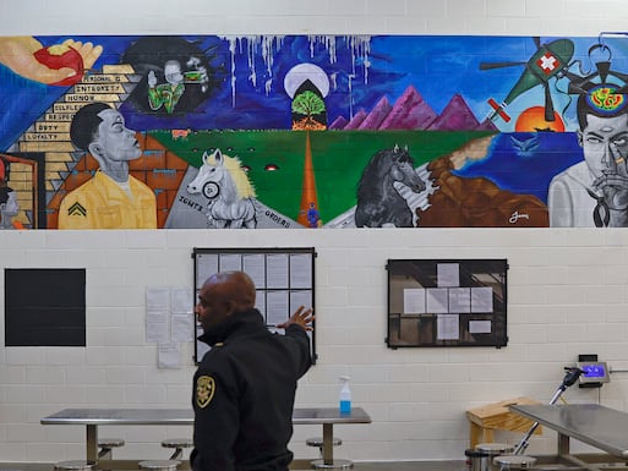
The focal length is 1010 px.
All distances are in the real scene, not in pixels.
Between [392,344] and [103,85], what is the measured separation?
3.09m

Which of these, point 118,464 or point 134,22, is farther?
point 134,22

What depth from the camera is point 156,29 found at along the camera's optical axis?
26.5 ft

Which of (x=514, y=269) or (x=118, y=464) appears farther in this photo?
(x=514, y=269)

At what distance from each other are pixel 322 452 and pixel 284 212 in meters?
2.20

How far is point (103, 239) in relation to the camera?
26.2 feet

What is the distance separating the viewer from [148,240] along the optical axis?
26.2 ft

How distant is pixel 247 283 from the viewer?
13.3ft

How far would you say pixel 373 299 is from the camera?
8041mm

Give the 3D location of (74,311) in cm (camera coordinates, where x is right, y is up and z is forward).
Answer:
(-190, -60, 797)

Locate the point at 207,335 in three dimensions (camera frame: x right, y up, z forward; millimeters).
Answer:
(-421, -396, 3987)

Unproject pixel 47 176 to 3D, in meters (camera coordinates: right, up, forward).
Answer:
(-2.12, 0.47, 8.01)

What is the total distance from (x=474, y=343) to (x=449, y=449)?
86 cm

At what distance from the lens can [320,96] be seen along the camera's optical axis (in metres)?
8.08

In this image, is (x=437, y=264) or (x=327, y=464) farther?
(x=437, y=264)

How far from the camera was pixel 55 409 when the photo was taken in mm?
7906

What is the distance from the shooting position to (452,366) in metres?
8.03

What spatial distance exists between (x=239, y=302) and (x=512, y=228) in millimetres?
4557

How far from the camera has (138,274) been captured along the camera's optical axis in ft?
26.2

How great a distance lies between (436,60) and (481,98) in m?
0.48

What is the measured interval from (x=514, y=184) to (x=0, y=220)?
13.5ft
